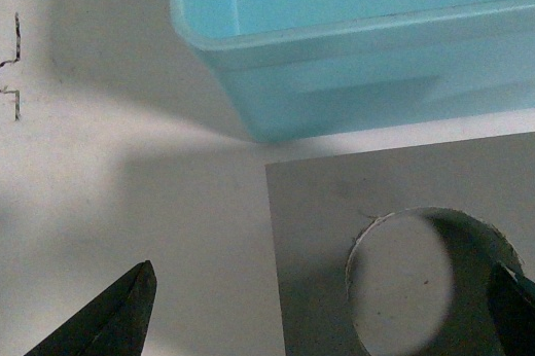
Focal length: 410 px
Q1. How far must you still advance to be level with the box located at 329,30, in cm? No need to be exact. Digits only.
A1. 4

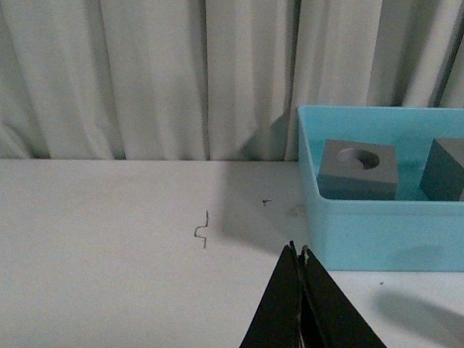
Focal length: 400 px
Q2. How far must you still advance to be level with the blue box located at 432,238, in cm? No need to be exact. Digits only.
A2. 24

